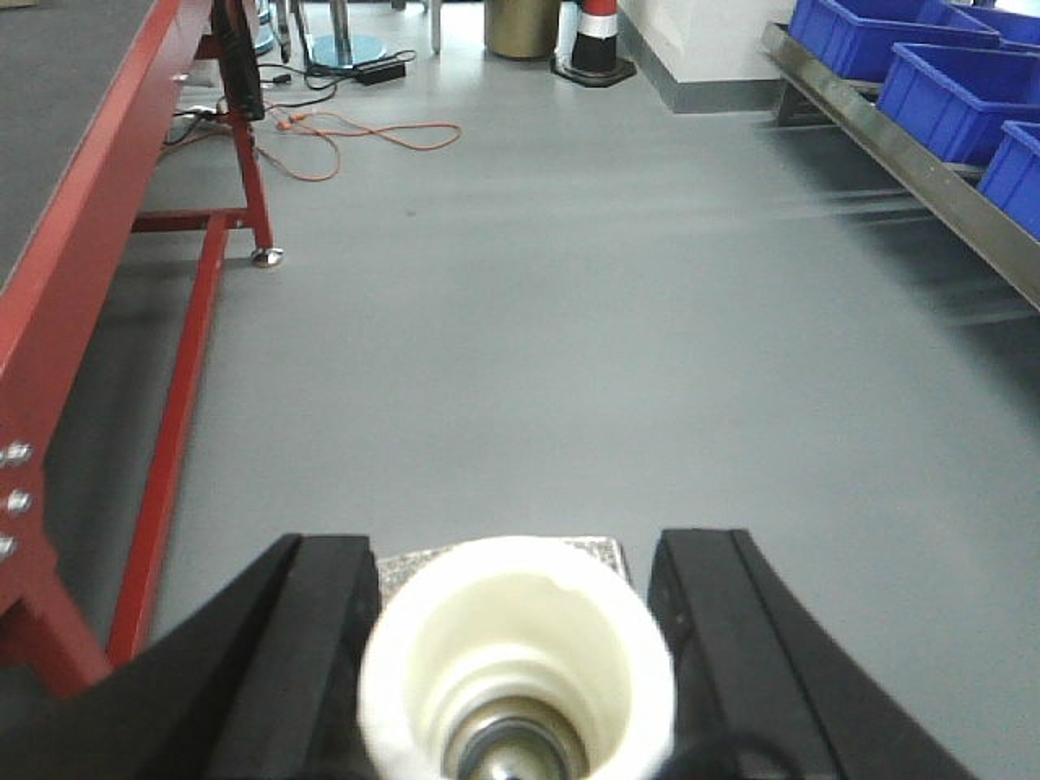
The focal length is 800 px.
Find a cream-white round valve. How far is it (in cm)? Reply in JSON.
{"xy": [517, 642], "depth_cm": 13.1}
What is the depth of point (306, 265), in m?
1.995
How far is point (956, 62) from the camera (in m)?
1.998
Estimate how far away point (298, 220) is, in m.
2.147
